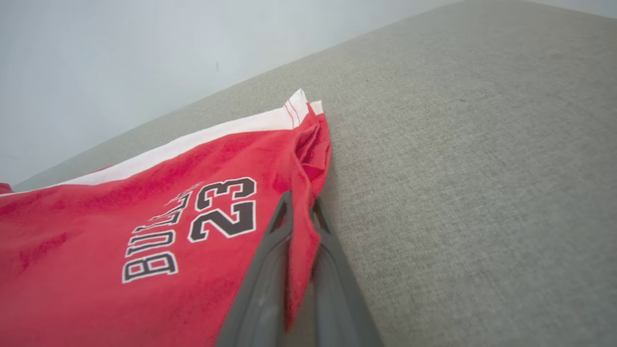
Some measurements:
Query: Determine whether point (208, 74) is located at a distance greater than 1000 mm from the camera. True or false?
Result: false
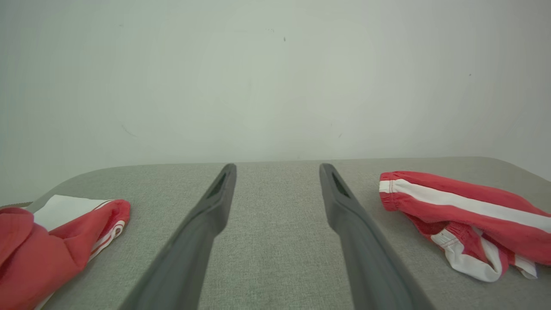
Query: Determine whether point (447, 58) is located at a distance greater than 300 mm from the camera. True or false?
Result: true
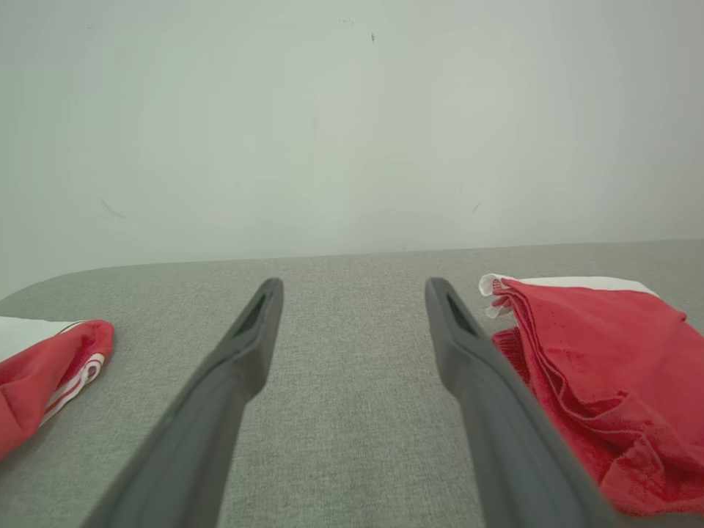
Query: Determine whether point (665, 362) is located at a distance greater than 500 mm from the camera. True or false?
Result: false
